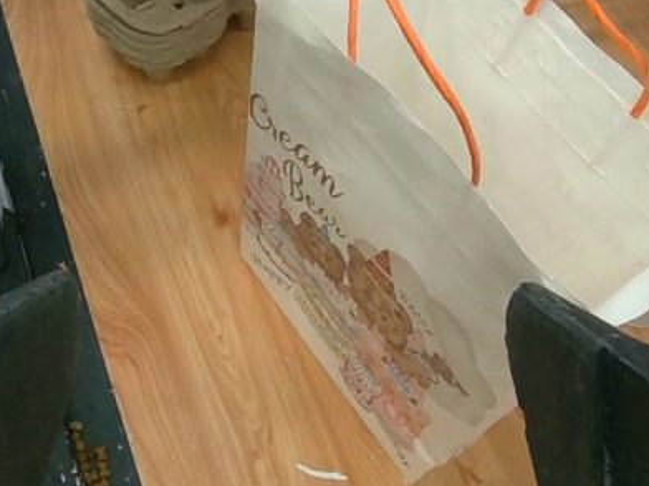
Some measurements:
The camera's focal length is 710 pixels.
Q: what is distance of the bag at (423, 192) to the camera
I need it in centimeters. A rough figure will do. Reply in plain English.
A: The range from the camera to the bag at (423, 192) is 30 cm.
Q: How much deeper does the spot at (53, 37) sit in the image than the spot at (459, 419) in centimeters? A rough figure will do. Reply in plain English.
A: From the viewpoint, the spot at (53, 37) is farther than the spot at (459, 419) by approximately 26 cm.
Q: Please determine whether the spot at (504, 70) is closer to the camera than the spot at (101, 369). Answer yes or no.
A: Yes
